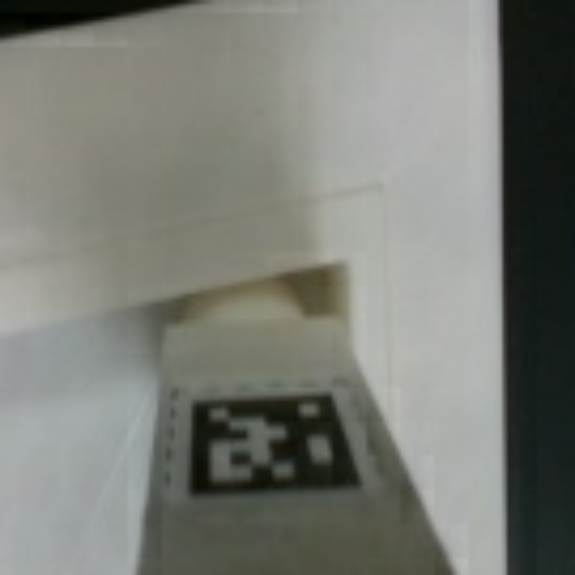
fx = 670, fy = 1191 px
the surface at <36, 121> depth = 115 millimeters
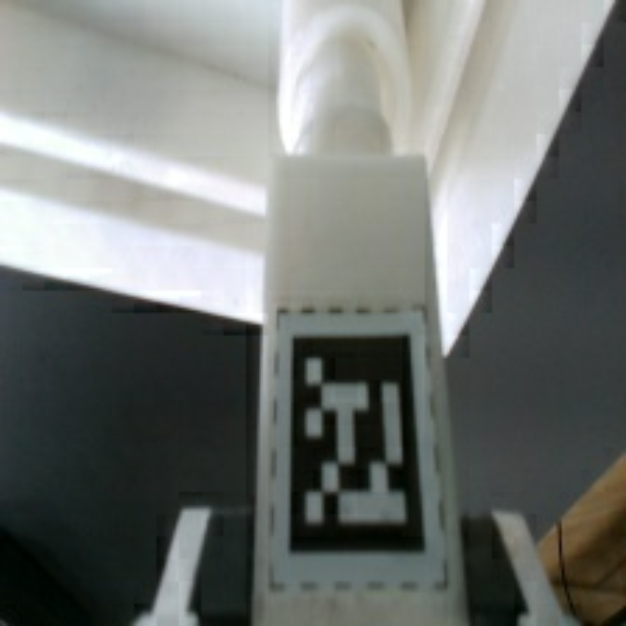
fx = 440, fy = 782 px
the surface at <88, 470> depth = 263 millimeters
